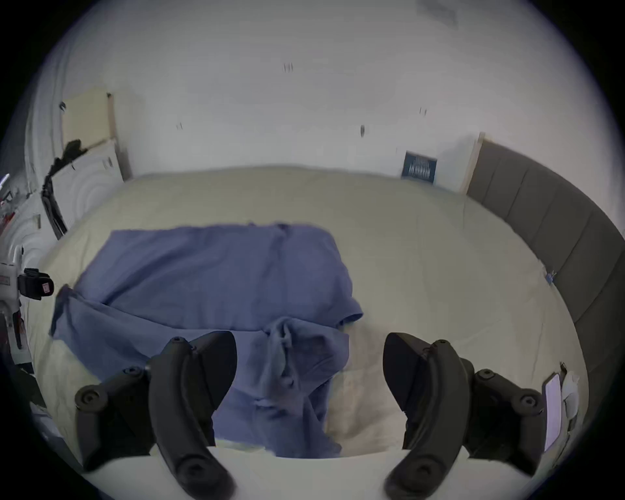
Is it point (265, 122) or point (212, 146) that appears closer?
point (265, 122)

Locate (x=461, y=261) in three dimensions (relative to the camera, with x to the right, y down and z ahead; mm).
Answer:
(301, 23, 297)

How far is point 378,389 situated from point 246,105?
1.007 metres

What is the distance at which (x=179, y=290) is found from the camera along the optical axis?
21.6 cm

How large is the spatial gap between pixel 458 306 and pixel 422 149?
2.557ft

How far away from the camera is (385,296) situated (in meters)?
0.241

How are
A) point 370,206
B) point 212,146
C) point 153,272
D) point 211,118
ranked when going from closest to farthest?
point 153,272 < point 370,206 < point 211,118 < point 212,146

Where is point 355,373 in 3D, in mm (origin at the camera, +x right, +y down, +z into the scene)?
(45, 129, 164)

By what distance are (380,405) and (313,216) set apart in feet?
1.178

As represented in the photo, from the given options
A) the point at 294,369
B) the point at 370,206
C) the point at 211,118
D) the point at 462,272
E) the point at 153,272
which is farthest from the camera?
the point at 211,118

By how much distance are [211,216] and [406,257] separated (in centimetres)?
42.6

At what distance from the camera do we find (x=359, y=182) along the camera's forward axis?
61.4 cm

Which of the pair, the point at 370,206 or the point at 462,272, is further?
the point at 370,206

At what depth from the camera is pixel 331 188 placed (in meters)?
0.546

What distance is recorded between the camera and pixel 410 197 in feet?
1.764

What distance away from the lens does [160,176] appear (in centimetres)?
78.1

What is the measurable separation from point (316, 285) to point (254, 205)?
304 mm

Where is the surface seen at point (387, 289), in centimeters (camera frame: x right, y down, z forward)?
(10.9, 5.7, 25.1)

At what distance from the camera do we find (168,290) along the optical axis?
8.39 inches

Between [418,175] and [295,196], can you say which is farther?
[418,175]

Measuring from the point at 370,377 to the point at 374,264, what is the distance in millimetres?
176

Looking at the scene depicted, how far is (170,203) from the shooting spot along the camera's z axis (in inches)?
18.01

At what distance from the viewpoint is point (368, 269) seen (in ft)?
0.926
